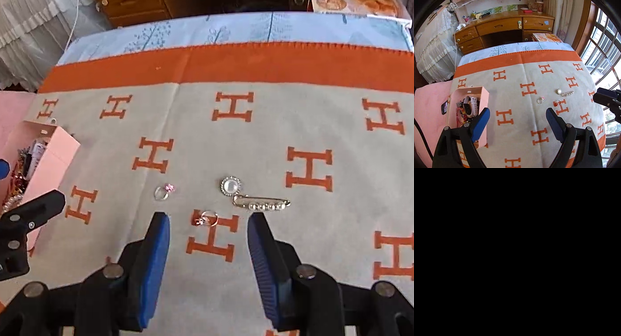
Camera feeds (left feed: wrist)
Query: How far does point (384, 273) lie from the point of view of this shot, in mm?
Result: Somewhere near 187 mm.
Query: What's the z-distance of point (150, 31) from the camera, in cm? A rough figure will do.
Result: The camera is 44 cm from point (150, 31).
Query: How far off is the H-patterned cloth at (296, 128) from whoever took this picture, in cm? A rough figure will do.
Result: I'd estimate 27 cm.
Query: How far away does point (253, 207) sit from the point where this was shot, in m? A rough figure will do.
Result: It's 0.25 m away.
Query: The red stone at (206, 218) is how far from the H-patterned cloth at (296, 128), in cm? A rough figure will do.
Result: They're about 13 cm apart.
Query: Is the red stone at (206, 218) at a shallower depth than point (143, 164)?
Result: yes
